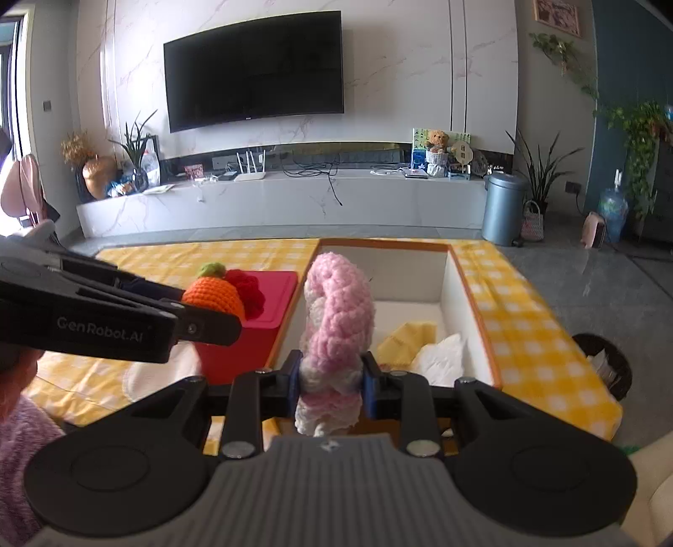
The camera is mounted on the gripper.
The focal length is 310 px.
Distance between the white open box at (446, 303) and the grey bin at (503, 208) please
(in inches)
55.0
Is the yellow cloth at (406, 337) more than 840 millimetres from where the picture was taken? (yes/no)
no
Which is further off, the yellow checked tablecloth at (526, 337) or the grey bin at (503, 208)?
grey bin
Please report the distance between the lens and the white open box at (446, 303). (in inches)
18.8
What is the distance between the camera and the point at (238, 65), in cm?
153.9
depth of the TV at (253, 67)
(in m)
1.551
